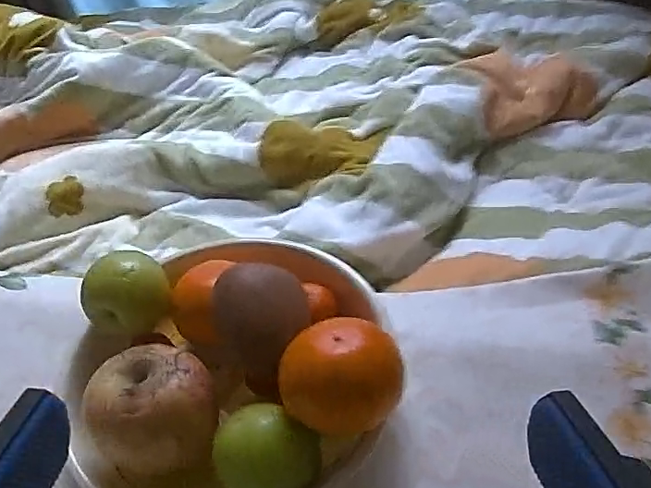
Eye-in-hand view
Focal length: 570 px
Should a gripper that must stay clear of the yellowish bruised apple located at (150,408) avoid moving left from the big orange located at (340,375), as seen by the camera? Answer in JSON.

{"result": "yes"}

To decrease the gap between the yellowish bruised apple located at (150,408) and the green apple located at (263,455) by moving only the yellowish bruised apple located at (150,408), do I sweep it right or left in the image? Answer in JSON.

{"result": "right"}

